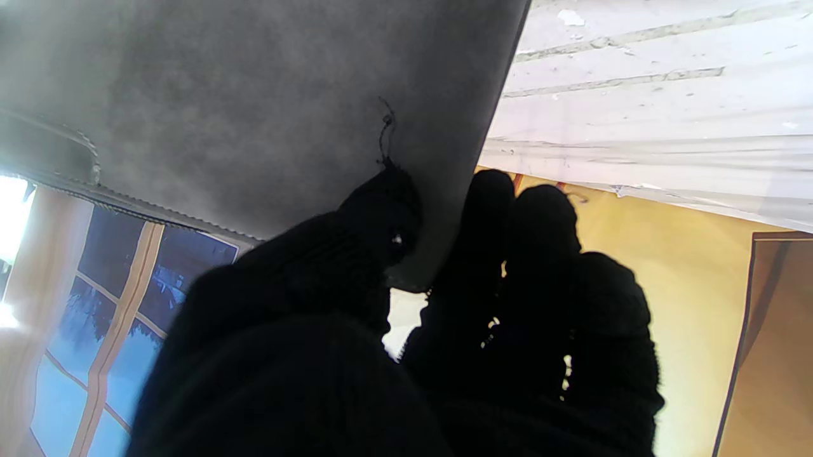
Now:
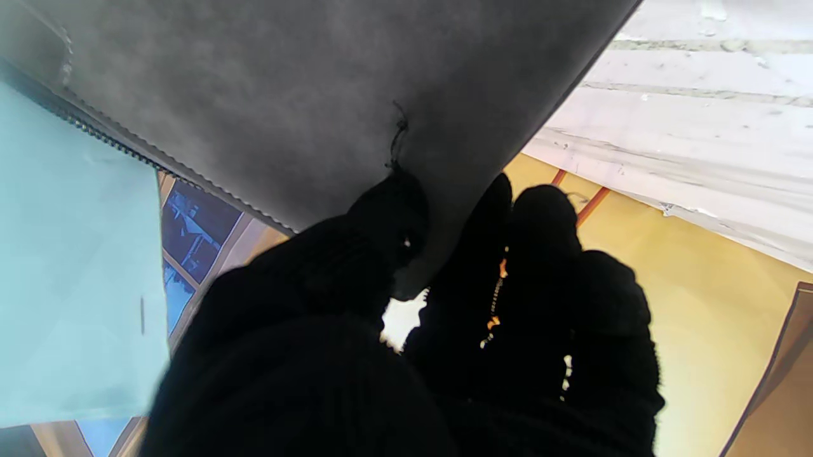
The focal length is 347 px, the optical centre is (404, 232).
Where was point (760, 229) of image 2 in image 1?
[700, 192]
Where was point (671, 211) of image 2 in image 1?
[622, 192]
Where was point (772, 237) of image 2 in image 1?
[713, 197]
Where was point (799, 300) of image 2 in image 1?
[757, 250]
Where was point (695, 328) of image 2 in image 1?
[670, 295]
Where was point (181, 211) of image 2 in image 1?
[169, 281]
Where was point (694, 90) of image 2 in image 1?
[589, 83]
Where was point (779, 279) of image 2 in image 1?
[734, 234]
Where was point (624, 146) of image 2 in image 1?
[558, 141]
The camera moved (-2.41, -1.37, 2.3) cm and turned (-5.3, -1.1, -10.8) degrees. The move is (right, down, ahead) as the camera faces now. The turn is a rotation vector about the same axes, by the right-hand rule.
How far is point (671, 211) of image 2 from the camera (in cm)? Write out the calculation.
In image 1: (622, 192)
Lens distortion: small
Without the rotation = (622, 192) rotated by (5.3, 1.1, 10.8) degrees = (640, 202)
Parallax in x = 640 − 671 = -31 px
Pixels from centre = 640 − 404 = 236 px
Depth = (focal length × move right − pixels from centre × move ahead) ÷ parallax = (347 × (-2.41) − 236 × 2.3) ÷ (-31) = (-836.27 − 542.8) ÷ (-31) = -1379.07 ÷ (-31) = 44.5 cm
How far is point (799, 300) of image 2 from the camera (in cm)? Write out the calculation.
In image 1: (757, 250)
Lens distortion: too large to triangulate
Depth ≈ 39.3 cm
